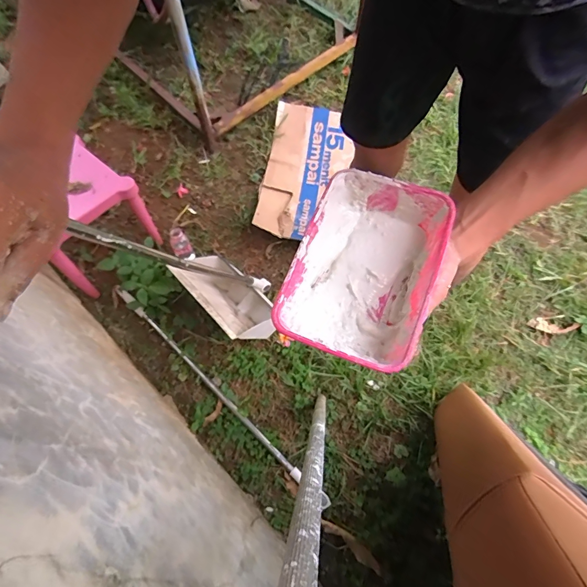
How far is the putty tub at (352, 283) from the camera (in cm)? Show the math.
Endpoints: (396, 180), (334, 356)
Physical size ≈ 17.0 cm
Size in pixels = √((396 - 334)² + (356 - 180)²) = 187 px
Focal length ≈ 370 px
Depth = focal length · physical size / size in pixels = 370 · 17.0 / 187 = 33.6 cm
